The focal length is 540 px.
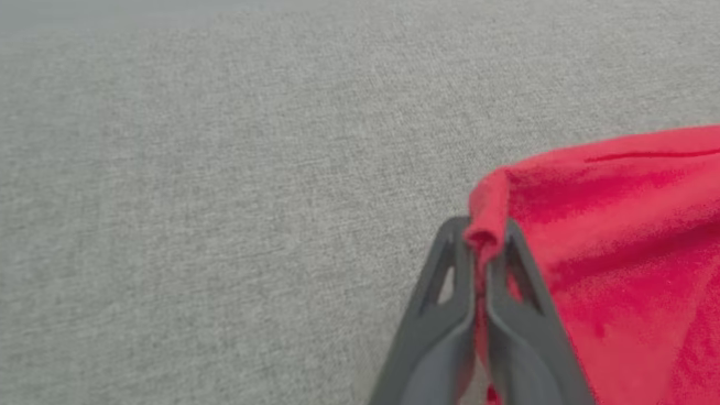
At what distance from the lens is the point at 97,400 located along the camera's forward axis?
5.91 inches

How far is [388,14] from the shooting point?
27.0cm

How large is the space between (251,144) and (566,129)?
0.383 feet

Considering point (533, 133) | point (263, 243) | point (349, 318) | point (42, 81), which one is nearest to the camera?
point (349, 318)

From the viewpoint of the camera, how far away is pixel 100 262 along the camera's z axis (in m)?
0.178

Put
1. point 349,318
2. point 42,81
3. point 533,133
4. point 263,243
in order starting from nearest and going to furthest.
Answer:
point 349,318
point 263,243
point 533,133
point 42,81

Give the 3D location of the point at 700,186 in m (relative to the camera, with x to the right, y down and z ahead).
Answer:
(0.107, -0.005, 0.153)

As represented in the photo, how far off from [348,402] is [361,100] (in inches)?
4.75

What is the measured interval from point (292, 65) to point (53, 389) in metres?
0.146

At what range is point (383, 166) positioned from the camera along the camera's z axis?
193 millimetres

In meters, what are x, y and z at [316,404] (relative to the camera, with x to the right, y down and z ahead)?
(-0.010, 0.051, 0.142)

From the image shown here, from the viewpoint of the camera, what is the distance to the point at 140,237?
0.601 feet

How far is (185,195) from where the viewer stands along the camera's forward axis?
0.193 metres

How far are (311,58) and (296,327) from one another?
0.433ft

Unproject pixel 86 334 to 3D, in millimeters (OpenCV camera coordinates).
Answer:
(-71, 35, 162)

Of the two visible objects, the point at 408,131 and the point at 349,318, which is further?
the point at 408,131

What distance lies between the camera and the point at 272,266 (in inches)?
6.72

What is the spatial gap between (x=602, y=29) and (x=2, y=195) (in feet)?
0.826

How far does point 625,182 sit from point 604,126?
0.149 feet

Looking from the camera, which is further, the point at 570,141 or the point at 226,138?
the point at 226,138

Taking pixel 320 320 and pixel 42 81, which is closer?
pixel 320 320

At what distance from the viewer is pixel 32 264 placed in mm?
180

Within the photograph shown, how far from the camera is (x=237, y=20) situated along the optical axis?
0.275m
